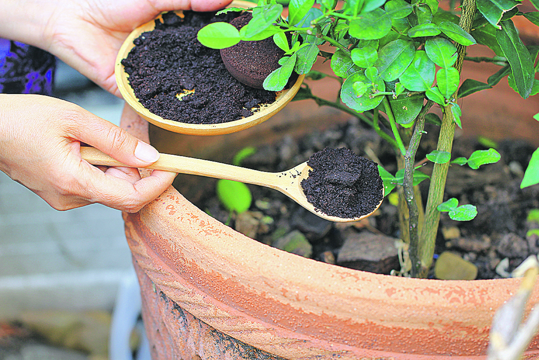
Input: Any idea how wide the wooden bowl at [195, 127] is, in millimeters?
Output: 115 mm.
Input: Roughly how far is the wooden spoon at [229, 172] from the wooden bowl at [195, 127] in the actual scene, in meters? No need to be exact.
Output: 0.04 m.
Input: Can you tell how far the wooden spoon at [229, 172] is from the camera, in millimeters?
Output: 372 mm.
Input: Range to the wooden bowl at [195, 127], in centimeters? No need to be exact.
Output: 39 cm.
